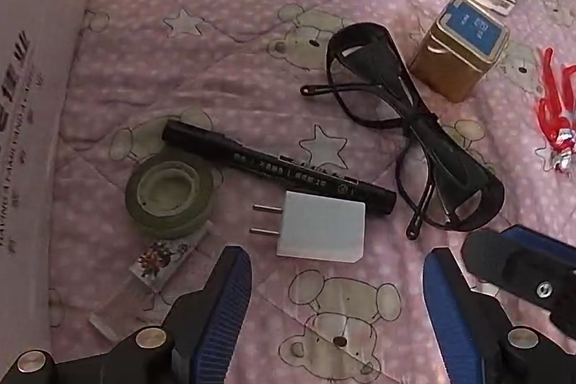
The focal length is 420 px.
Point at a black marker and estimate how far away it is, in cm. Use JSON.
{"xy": [278, 168], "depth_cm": 22.5}
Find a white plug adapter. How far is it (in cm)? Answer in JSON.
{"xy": [323, 225], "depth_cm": 20.8}
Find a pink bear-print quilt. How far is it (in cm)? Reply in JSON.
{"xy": [336, 341], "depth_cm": 20.1}
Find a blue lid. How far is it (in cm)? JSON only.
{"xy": [463, 45], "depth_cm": 25.2}
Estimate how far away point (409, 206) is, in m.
0.245
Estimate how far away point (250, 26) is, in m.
0.275
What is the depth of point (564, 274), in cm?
11.7
